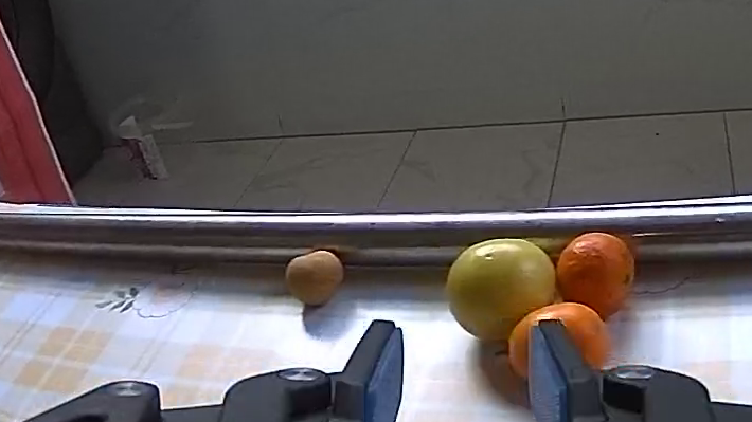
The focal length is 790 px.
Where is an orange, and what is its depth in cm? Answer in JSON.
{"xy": [597, 264], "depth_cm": 33.2}
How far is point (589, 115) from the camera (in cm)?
146.4
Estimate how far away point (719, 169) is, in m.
1.253
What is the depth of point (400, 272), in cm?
40.2
